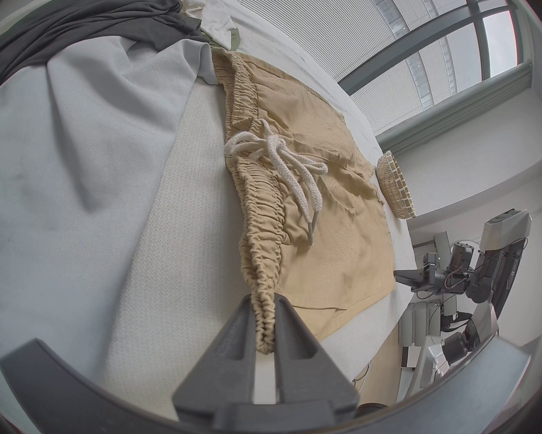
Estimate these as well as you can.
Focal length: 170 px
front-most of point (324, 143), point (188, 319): point (188, 319)
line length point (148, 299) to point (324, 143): 0.258 m
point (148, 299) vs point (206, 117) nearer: point (148, 299)
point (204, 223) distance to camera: 0.115 m
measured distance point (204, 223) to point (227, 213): 0.021 m
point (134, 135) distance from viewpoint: 0.082 m
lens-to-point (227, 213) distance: 0.129 m
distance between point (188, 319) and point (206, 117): 0.171 m
